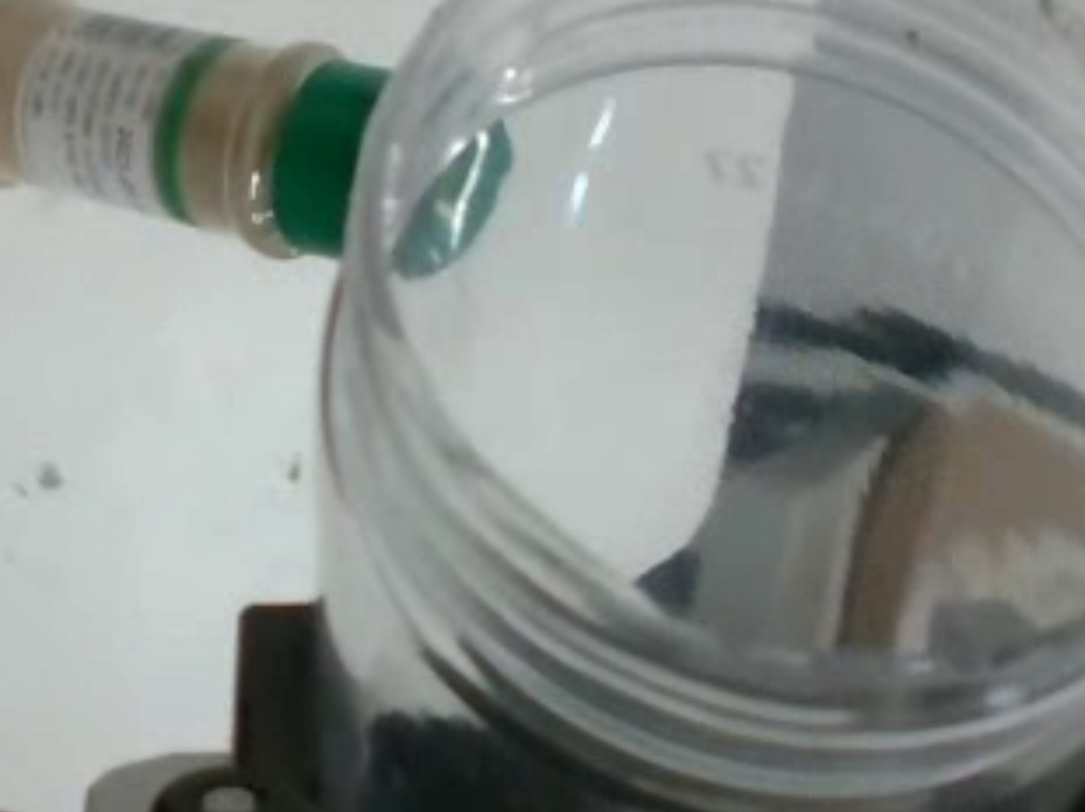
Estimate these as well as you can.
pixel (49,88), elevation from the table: 29 millimeters
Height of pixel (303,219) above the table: 84 millimeters
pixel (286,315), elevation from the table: 0 millimeters
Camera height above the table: 273 millimeters
